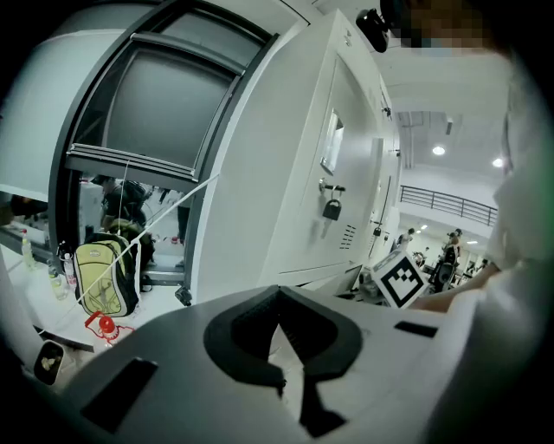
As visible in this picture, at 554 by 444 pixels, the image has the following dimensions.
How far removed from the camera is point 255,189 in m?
0.143

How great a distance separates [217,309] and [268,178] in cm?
13.5

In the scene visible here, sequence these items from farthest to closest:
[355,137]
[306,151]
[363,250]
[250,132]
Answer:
1. [363,250]
2. [355,137]
3. [306,151]
4. [250,132]

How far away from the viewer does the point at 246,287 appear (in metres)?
0.163

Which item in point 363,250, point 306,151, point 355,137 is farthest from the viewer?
point 363,250

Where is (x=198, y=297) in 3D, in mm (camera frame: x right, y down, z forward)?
(-95, 93, 132)

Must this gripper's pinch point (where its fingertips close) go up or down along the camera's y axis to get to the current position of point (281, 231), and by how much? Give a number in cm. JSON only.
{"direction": "up", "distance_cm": 4.0}

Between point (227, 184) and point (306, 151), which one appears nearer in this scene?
point (227, 184)

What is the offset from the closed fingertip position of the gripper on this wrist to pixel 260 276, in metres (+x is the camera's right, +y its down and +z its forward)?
(-0.031, 0.022, 0.061)

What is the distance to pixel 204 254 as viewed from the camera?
125 mm

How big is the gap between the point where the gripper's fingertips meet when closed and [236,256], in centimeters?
6.8

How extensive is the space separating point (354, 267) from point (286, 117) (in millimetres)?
501

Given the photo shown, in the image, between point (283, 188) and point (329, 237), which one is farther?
point (329, 237)

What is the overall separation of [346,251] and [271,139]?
322mm

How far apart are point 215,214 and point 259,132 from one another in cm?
10.1

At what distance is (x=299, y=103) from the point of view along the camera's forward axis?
0.464 ft

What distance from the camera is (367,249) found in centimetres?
48.7

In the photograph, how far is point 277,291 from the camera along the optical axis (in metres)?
0.096

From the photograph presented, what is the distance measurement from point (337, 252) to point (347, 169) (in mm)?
184

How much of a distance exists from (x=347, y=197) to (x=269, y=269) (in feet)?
0.693

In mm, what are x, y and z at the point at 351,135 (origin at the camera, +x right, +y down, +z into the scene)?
(148, -173, 215)

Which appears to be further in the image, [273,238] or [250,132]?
[273,238]

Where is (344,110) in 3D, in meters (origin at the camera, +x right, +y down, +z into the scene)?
(0.125, -0.207, 0.184)

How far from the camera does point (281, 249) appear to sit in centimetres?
17.4

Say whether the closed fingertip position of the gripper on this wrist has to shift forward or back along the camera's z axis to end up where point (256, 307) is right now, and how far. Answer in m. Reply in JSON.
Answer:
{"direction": "back", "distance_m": 0.038}

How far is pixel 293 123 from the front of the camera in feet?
0.478

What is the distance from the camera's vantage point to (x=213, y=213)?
12.2cm
